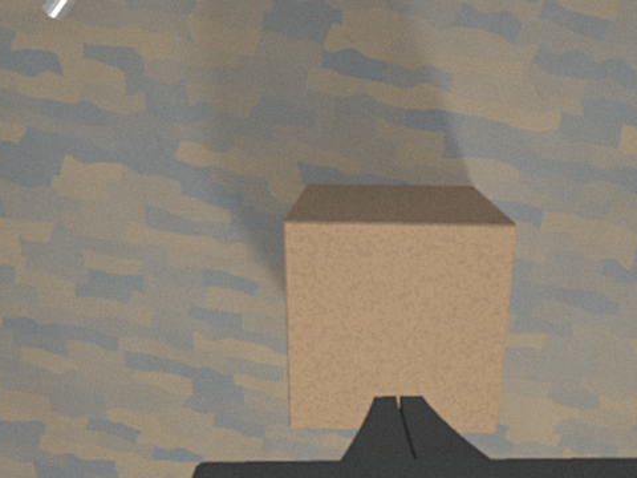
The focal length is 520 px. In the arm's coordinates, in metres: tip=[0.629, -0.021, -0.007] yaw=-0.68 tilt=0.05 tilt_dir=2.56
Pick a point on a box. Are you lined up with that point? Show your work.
Box: at (396, 302)
Where the gripper would land: (391, 336)
Error right in the image: about 0.001 m
Error up in the image: about 0.014 m
Image right, in the arm's axes = (cos(yaw), sin(yaw)) = (cos(-0.68), sin(-0.68)) = (0.778, -0.629)
Image up, in the arm's axes = (-sin(yaw), cos(yaw)) = (0.629, 0.778)
Move = error right * image right + error up * image up = 0.001 * (0.778, -0.629) + 0.014 * (0.629, 0.778) = (0.010, 0.010) m
Target = tip + move = (0.629, -0.021) + (0.010, 0.010) = (0.639, -0.011) m
Length of the move = sqrt(0.010^2 + 0.010^2) = 0.014 m
Lined up (within 0.02 m)? 0.014 < 0.02, so yes
